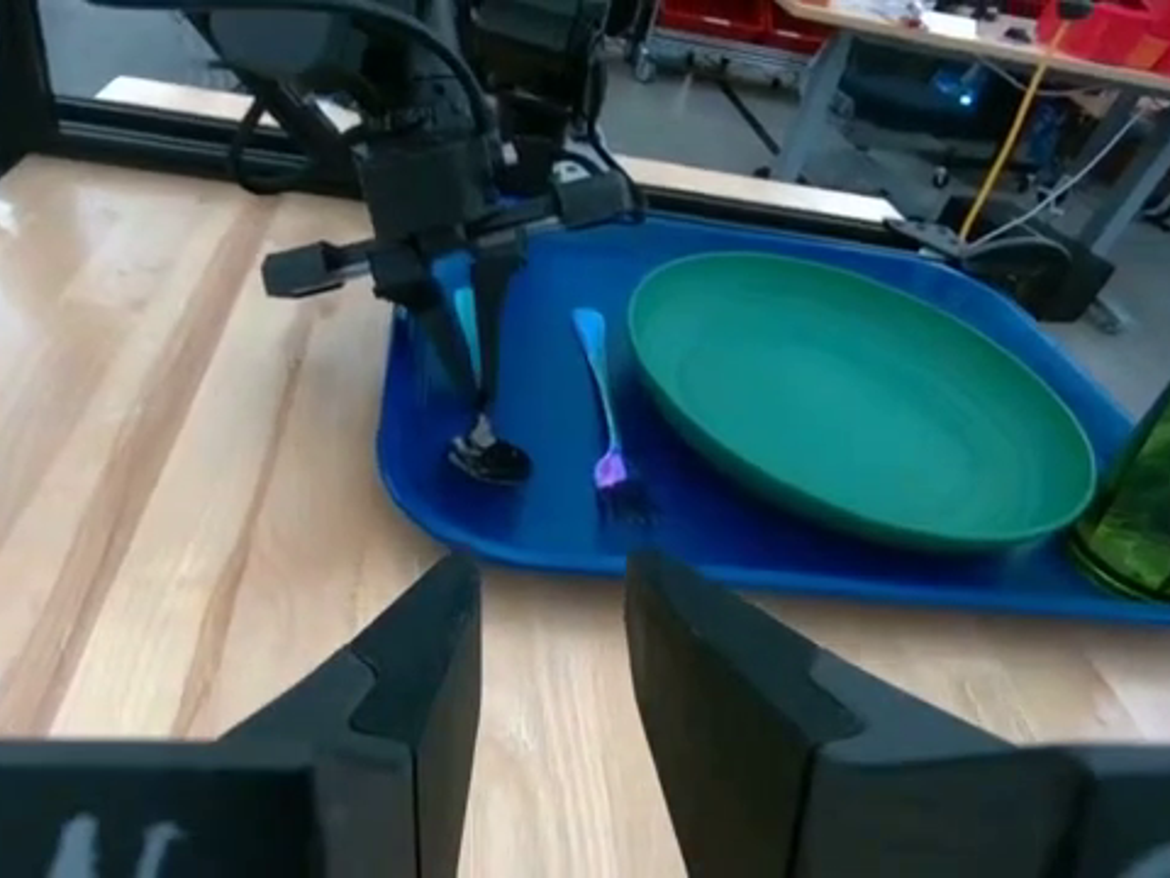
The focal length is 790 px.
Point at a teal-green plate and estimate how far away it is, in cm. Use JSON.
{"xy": [842, 393], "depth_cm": 45.8}
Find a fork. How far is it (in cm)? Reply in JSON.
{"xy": [620, 486], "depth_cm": 37.4}
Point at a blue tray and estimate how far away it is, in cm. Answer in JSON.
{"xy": [532, 525], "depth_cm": 34.6}
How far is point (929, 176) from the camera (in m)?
3.104
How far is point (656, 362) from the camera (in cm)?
43.0
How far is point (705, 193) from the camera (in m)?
0.636
